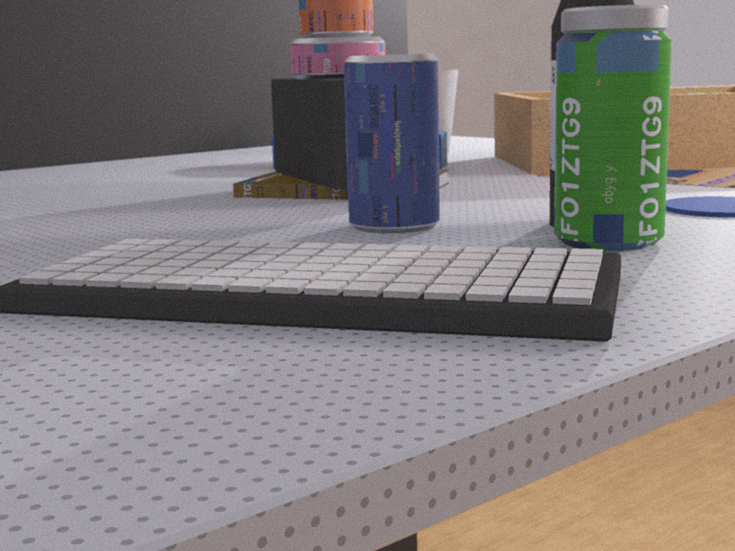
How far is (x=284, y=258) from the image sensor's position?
0.53m

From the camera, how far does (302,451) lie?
315 millimetres

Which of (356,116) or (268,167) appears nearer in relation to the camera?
(356,116)

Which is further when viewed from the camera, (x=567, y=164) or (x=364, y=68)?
(x=364, y=68)

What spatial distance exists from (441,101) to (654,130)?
643 mm

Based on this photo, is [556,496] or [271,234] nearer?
[271,234]

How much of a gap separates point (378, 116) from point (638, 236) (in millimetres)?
192

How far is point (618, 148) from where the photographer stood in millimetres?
595

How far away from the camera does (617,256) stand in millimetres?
529

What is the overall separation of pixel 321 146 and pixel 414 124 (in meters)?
0.19

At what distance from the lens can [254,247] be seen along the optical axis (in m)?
0.57

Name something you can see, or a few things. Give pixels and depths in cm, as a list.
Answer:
- can (329, 55): 86.2 cm

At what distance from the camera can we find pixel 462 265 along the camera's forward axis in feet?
1.65

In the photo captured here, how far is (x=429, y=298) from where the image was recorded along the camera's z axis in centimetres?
44.8

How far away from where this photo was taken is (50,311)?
49.2 cm

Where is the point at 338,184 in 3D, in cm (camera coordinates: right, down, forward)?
(-2.4, -7.7, 83.9)

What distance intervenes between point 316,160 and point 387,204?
19.8 cm

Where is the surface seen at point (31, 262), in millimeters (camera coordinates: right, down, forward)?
(-213, -9, 633)
